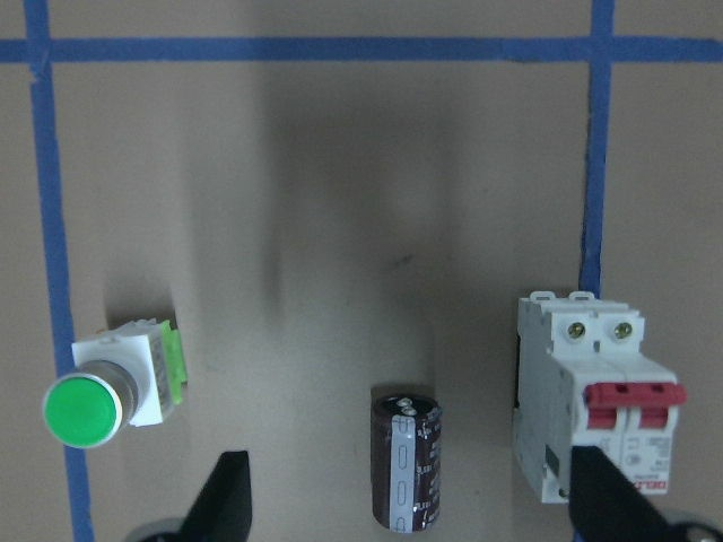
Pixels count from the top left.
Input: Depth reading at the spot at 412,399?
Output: 24.2 cm
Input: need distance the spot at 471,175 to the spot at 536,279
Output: 5.7 cm
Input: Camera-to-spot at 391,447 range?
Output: 22.5 cm
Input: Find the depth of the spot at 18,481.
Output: 25.2 cm
